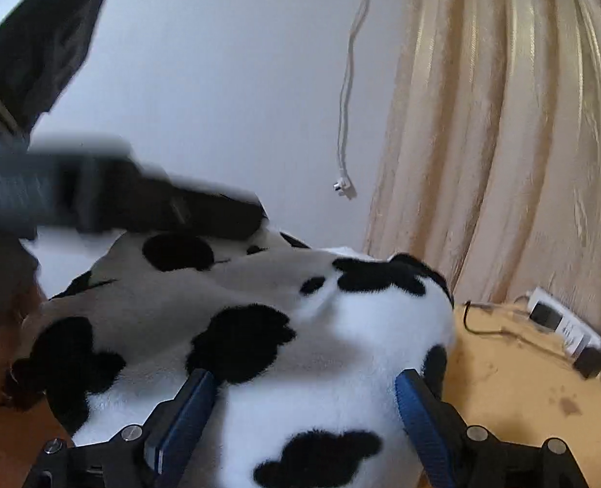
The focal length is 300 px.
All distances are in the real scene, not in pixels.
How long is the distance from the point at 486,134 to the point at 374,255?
55.8cm

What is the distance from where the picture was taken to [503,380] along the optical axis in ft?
0.90

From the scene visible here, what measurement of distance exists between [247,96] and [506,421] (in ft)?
3.45

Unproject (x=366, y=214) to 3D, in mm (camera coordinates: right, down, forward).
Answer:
(239, -109, 1070)

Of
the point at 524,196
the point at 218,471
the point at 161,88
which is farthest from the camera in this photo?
the point at 161,88

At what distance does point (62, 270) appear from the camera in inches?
40.92

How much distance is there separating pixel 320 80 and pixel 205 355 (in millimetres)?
1009

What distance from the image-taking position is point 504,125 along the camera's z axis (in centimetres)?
50.9

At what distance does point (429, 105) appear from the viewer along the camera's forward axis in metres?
0.74

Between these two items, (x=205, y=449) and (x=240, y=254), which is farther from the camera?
(x=240, y=254)

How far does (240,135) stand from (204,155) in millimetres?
138

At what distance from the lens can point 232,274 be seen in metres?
0.18

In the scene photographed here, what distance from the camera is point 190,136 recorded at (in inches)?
37.04

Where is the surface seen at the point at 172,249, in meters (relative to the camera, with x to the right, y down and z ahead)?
(-0.080, 0.001, 0.178)

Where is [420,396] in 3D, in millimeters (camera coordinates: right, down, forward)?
(45, 56, 95)

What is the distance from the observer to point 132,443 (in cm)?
6.4

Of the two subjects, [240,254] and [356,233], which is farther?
[356,233]

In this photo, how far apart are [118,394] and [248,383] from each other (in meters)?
0.06

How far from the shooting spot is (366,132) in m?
0.98

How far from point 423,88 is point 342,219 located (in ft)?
1.77

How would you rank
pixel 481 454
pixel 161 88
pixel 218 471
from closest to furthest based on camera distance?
pixel 481 454
pixel 218 471
pixel 161 88

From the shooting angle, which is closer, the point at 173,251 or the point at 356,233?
the point at 173,251

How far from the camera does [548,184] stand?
1.495ft
